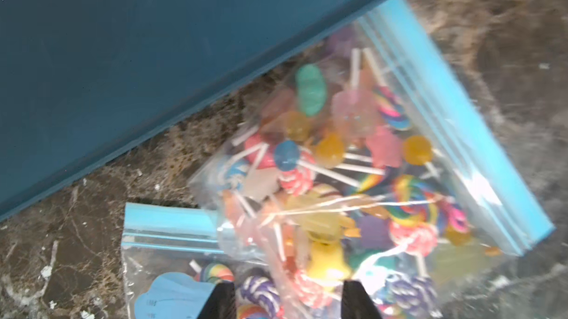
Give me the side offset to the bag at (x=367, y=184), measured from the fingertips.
right 0.041 m
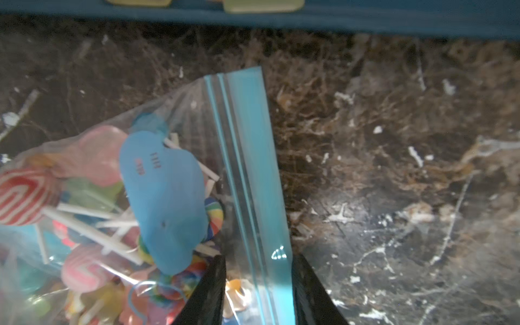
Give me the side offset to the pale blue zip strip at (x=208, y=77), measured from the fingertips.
left 0.021 m
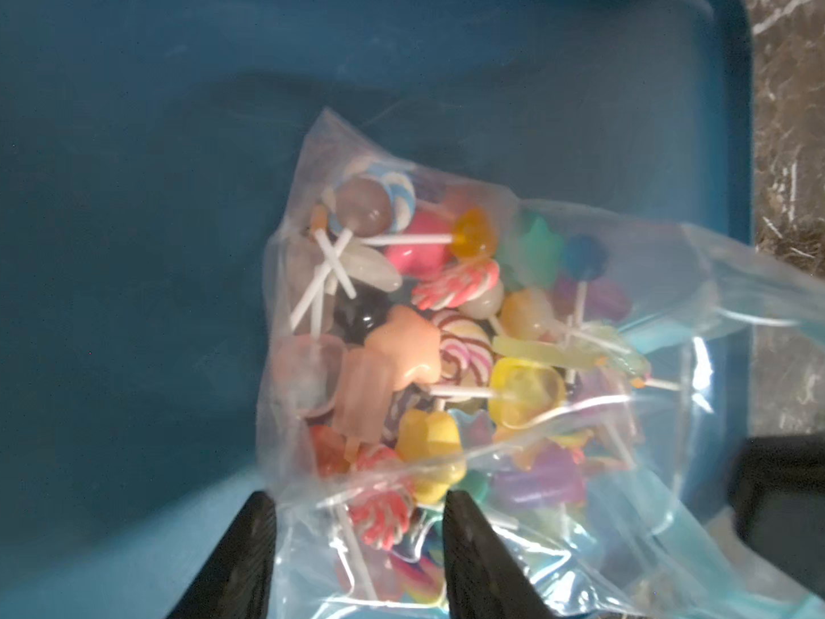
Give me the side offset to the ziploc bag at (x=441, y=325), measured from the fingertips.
right 0.024 m
